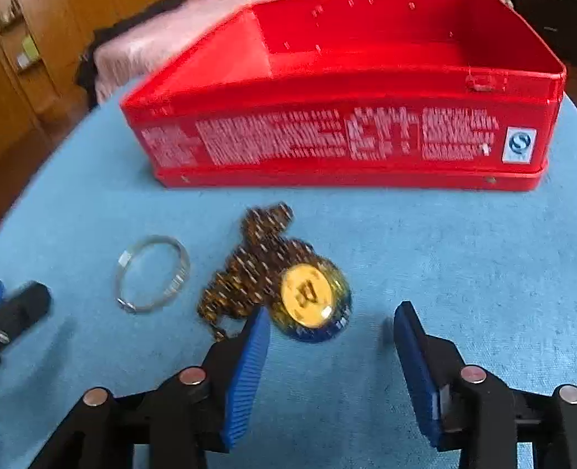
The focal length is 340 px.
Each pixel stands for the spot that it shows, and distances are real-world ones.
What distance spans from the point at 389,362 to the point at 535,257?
0.268 feet

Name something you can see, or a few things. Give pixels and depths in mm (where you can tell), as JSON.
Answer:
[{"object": "round yellow pendant", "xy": [312, 295], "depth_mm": 131}, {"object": "gold necklace", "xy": [249, 267]}, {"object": "silver bangle", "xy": [185, 270]}, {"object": "open red tin", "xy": [343, 145], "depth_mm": 160}, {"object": "blue table", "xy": [498, 289], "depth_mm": 120}]

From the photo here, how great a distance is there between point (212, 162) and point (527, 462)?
0.210m

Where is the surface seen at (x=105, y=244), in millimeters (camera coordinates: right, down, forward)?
(-125, 7, 209)

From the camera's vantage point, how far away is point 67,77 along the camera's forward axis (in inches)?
91.46

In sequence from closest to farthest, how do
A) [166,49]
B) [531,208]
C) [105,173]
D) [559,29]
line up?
[531,208]
[105,173]
[166,49]
[559,29]

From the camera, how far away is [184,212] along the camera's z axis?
0.674 ft

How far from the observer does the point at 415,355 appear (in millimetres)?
81

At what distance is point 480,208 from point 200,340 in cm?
14.7

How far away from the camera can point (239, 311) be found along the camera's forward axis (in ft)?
0.468

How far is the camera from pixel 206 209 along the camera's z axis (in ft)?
0.661

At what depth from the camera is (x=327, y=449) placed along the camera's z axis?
0.102 metres

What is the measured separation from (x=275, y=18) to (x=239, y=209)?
251 mm

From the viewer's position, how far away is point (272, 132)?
16.5cm

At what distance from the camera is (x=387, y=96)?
13.2cm

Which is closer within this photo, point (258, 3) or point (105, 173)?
point (105, 173)

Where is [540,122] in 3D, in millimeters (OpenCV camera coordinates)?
(110, -50, 115)
